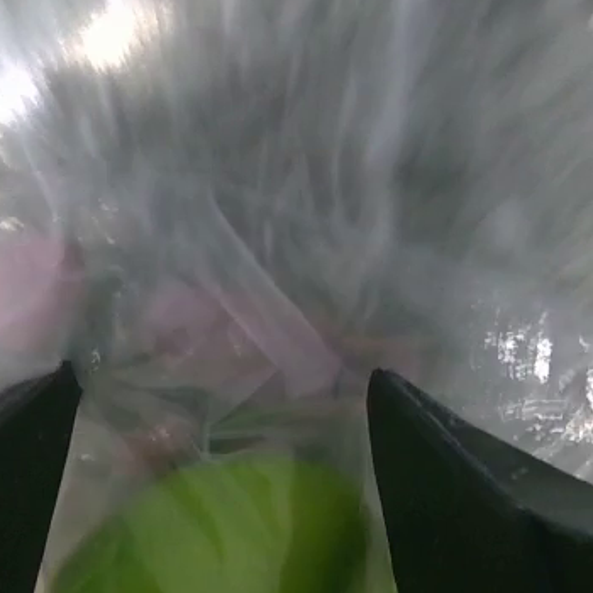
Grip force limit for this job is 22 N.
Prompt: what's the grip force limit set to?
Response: 22 N

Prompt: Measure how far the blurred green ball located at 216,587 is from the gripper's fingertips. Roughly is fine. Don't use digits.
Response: Four centimetres

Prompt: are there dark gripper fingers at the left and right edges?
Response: Yes, one on each side.

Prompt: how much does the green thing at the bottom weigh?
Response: Can't tell its weight from a photo.

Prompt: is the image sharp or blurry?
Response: It's blurry across most of the frame, with a few bright glare spots.

